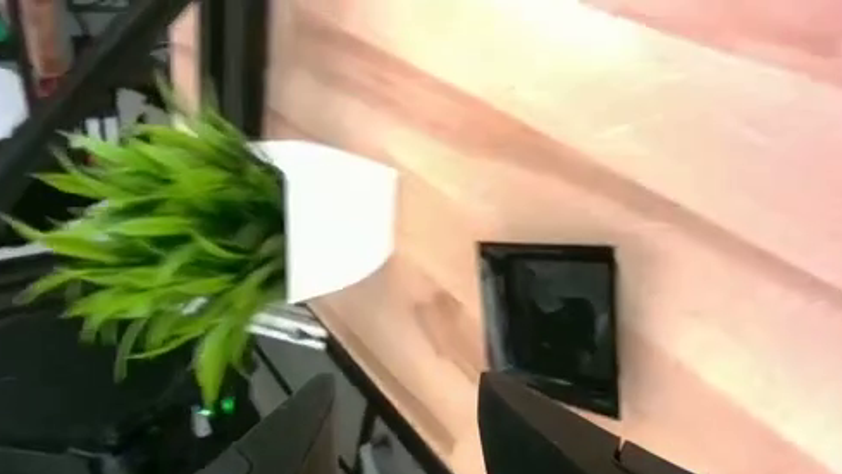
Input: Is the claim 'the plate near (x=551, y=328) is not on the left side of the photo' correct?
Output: Yes
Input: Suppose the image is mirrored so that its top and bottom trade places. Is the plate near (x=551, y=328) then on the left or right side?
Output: Right
